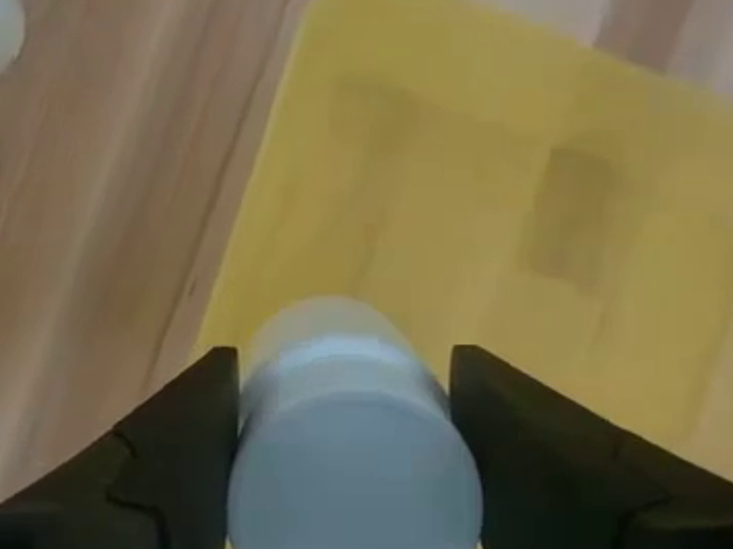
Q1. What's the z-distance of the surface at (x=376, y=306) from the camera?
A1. 226 millimetres.

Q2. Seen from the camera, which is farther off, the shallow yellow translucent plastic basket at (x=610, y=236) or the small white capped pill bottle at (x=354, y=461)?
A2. The shallow yellow translucent plastic basket.

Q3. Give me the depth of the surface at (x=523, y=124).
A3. 230 millimetres.

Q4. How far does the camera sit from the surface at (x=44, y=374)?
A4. 205 millimetres.

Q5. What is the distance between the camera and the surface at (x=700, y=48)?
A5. 240 millimetres.

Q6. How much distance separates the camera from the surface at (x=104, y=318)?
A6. 207 millimetres.

